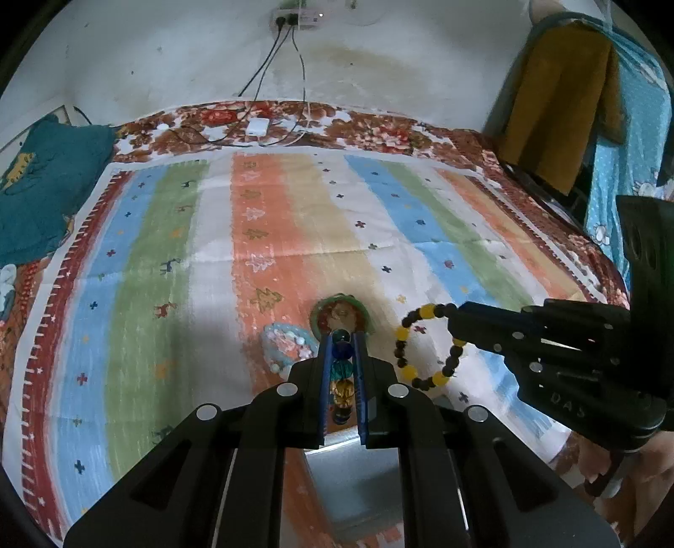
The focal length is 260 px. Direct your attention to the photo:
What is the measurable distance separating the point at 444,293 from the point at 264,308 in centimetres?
27.9

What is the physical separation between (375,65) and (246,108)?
0.55 m

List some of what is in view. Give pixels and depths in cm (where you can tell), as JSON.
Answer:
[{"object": "yellow-and-black bead bracelet", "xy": [421, 350]}, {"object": "floral bedsheet", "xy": [379, 135], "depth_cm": 86.1}]

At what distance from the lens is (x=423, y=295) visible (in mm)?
388

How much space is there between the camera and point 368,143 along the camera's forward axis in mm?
813

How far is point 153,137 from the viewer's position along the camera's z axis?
1.904ft

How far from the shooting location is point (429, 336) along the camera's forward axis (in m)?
0.33

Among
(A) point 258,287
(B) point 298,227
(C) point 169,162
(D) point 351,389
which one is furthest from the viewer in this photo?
(C) point 169,162

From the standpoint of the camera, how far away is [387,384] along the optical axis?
8.4 cm

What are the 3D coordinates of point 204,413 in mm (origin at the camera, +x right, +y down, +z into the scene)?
(-42, 41, 62)

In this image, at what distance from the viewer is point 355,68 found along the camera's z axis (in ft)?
2.57

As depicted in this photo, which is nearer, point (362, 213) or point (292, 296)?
point (292, 296)

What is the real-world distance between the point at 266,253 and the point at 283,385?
0.33 metres

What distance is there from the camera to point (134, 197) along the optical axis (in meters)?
0.41

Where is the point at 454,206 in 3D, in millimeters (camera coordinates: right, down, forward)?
(306, -196, 640)

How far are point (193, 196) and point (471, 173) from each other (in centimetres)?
100.4

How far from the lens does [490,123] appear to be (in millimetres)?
1091

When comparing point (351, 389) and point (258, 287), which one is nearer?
point (351, 389)
